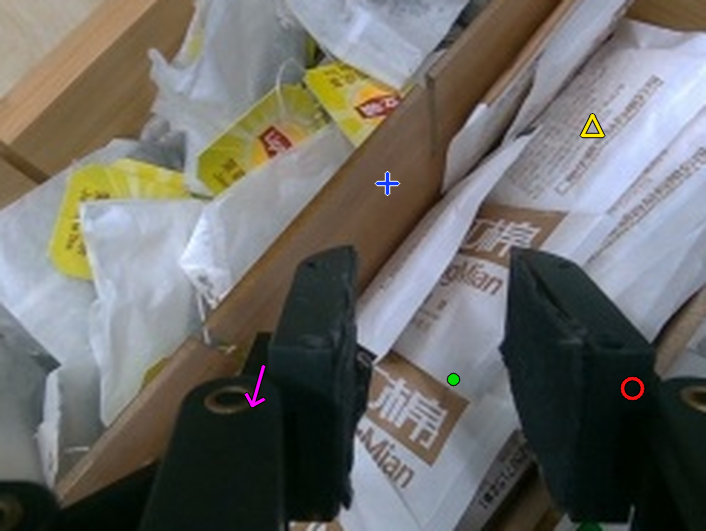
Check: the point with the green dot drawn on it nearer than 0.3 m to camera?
yes
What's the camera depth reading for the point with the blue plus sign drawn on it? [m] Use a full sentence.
Along the camera's viewing axis, the point with the blue plus sign drawn on it is 0.144 m out.
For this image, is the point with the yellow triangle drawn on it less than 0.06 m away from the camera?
no
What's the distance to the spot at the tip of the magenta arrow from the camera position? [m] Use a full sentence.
The z-distance from the camera to the spot at the tip of the magenta arrow is 0.069 m.
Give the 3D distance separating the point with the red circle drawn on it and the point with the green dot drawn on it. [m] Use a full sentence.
The distance from the point with the red circle drawn on it to the point with the green dot drawn on it is 0.071 m.
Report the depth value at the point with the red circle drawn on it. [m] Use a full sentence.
In camera coordinates, the point with the red circle drawn on it has a depth of 0.070 m.
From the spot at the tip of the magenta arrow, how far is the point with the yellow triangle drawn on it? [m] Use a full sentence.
Measured in 3D, the distance from the spot at the tip of the magenta arrow to the point with the yellow triangle drawn on it is 0.118 m.
